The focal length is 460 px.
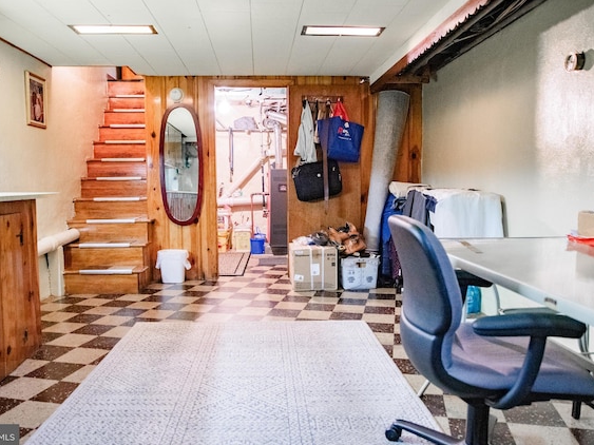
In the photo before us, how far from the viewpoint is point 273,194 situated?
745 cm

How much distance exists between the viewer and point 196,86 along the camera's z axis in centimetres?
503

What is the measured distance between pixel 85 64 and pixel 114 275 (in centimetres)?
211

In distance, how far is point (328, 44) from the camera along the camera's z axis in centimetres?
397

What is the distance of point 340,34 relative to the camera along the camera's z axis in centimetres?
369

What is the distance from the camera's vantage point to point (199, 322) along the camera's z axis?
3.51 m

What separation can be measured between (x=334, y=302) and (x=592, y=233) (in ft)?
7.59

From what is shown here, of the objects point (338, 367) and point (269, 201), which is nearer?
point (338, 367)

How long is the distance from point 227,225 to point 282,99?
2.35m

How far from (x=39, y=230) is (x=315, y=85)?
3.17 meters

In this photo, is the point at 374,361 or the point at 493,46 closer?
the point at 374,361

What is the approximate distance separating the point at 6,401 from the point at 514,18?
383cm

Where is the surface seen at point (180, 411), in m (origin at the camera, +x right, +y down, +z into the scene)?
(-0.53, 0.86, 2.08)

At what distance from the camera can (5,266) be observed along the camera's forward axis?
2499 mm

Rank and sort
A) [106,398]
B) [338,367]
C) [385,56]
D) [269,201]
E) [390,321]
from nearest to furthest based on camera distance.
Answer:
[106,398] < [338,367] < [390,321] < [385,56] < [269,201]

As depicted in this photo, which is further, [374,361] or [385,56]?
[385,56]

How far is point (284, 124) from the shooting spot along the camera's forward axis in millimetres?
7925

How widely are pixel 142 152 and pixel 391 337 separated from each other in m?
4.00

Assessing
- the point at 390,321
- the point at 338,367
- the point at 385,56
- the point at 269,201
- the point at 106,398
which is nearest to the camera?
the point at 106,398

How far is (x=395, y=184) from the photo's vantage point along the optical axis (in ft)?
15.8

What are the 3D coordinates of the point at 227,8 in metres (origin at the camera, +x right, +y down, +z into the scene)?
(-0.47, -1.44, 3.10)

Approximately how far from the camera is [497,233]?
3.44m

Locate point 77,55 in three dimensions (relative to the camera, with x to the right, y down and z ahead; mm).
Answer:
(-2033, -1549, 4206)
